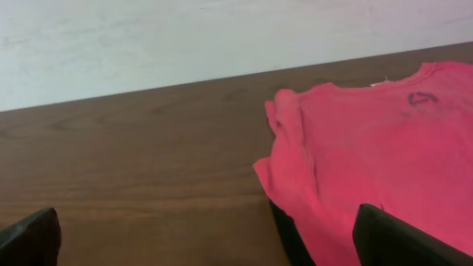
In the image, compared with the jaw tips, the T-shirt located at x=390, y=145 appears higher.
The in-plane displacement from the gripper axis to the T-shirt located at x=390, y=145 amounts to 22 centimeters right and 10 centimeters down.
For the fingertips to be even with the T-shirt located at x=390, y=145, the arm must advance 24 centimeters.
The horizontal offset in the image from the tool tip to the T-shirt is 22 centimeters right.
